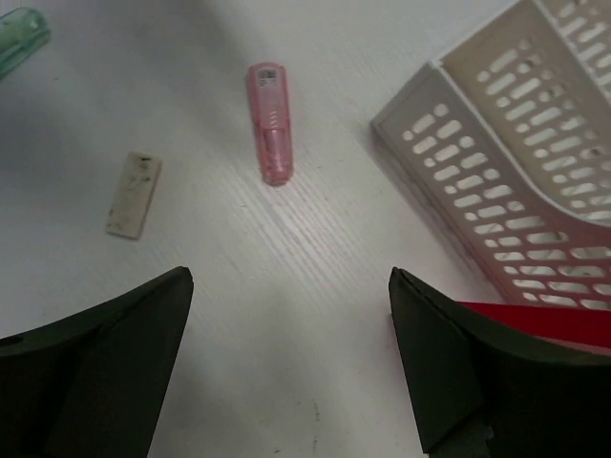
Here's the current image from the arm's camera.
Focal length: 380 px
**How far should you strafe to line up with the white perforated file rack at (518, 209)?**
Right by 133 mm

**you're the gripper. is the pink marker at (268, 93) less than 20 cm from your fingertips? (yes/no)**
Yes

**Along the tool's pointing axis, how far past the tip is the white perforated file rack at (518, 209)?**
Around 71 mm

